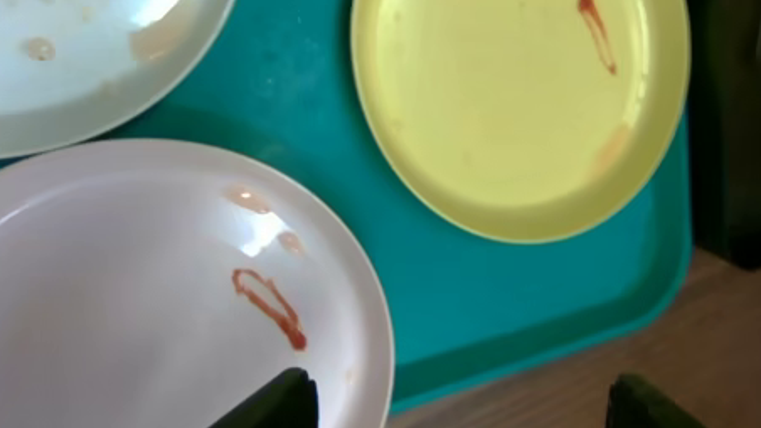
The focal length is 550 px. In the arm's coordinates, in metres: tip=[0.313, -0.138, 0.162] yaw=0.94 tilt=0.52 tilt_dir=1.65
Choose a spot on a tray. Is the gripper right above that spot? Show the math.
Tray: pixel (502, 305)
Spot straight below the gripper: (316, 240)
Offset right in the image: about 0.099 m
Offset up in the image: about -0.045 m
Image right, in the arm's axes = (cos(yaw), sin(yaw)) = (cos(0.94), sin(0.94)) = (0.590, 0.808)
Image up, in the arm's axes = (-sin(yaw), cos(yaw)) = (-0.808, 0.590)
Move = offset right * image right + offset up * image up = 0.099 * (0.590, 0.808) + (-0.045) * (-0.808, 0.590) = (0.095, 0.053) m
Goal = tip + move = (0.313, -0.138) + (0.095, 0.053) = (0.408, -0.085) m
Distance to move = sqrt(0.095^2 + 0.053^2) = 0.109 m
Lined up (within 0.02 m)? 0.109 >= 0.02, so no
